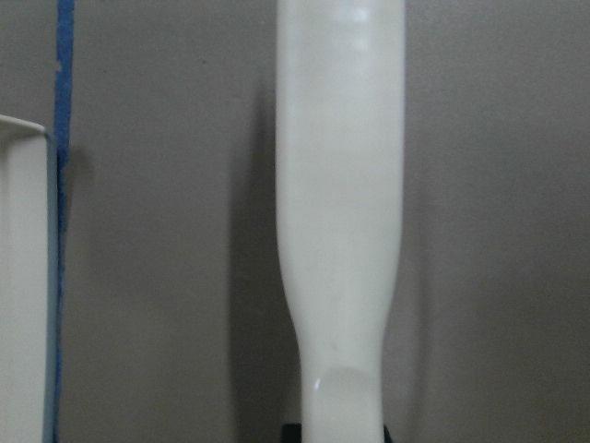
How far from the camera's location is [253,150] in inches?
9.51

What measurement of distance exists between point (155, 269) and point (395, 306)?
0.449ft

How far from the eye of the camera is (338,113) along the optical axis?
0.123 m

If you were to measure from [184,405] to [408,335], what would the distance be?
13.2cm

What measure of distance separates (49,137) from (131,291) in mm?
100

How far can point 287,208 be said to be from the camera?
0.418 feet

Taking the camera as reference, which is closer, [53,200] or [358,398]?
[358,398]

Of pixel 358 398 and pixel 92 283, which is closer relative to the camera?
pixel 358 398

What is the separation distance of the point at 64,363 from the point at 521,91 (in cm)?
30.0

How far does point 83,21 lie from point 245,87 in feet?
0.337

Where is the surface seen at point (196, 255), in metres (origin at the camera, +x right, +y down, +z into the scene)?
(-0.056, 0.020, 0.242)

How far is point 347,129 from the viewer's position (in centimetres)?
12.3

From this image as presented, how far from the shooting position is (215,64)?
24.4 centimetres

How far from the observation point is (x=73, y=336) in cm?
24.3

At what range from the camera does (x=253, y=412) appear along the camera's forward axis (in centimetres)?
23.9

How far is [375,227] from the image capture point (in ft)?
0.410

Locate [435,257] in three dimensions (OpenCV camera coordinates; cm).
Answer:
(7.8, 2.1, 23.8)

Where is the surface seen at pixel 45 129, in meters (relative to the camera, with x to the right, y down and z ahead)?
(-0.144, -0.052, 0.245)

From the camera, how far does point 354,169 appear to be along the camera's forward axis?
123 millimetres

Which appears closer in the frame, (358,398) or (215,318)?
(358,398)
